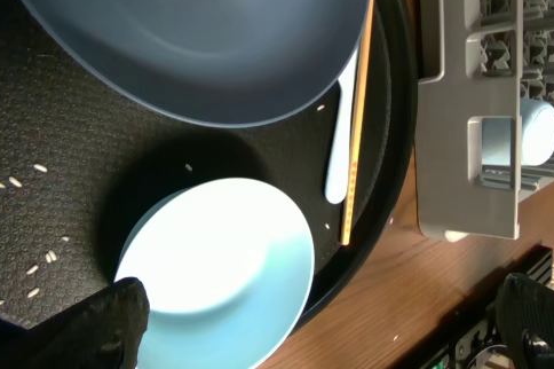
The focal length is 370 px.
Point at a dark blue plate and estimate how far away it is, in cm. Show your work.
Location: (183, 36)
Edges: (49, 33), (355, 48)
Span in pixels = sqrt((355 - 49)**2 + (48 - 33)**2) = 306 px
Actual span ~ 16.6 cm
Distance from the camera = focal length * actual span / span in pixels = 370 * 16.6 / 306 = 20.1 cm
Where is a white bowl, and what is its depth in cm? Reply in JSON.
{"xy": [218, 266], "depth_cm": 25.0}
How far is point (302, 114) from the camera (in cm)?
28.5
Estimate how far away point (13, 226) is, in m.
0.18
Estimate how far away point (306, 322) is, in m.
0.29
